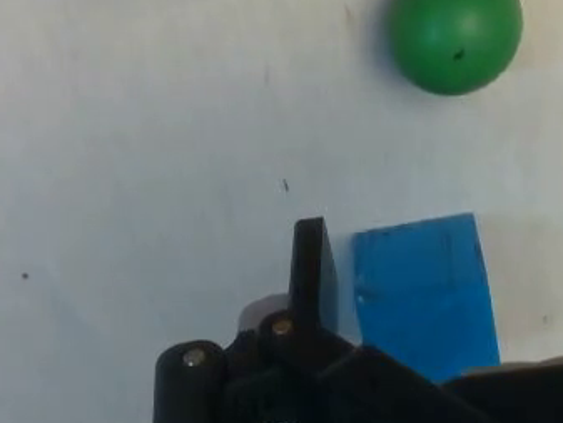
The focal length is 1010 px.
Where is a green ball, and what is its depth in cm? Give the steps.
Pixel: (456, 9)
Opposite edges: (388, 25), (522, 25)
Size in pixels = 522 - 388 = 134 px
Actual size ≈ 4.2 cm
Depth = focal length · actual size / size in pixels = 1010 · 4.2 / 134 = 31.7 cm
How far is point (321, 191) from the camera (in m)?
0.391
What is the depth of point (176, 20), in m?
0.349
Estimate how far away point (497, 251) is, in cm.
41.1
